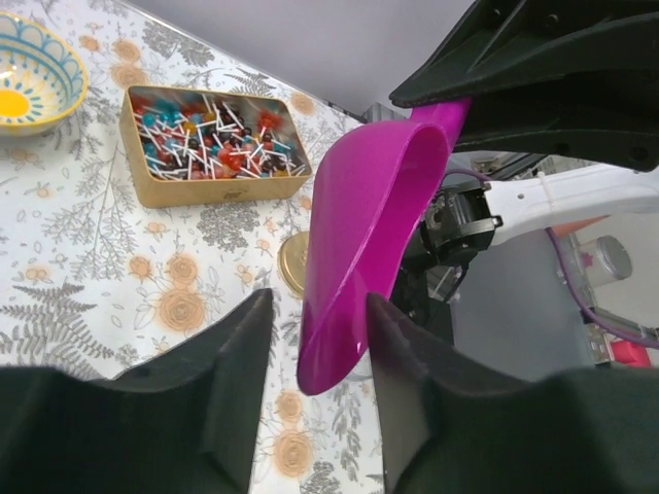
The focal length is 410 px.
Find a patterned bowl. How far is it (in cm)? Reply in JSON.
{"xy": [44, 81], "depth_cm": 38.4}
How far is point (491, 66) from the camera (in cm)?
18.2
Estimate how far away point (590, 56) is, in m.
0.17
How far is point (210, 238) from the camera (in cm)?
43.0
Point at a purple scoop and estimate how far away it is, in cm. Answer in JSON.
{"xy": [381, 174], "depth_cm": 13.7}
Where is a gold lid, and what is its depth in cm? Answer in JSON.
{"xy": [293, 247], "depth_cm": 46.8}
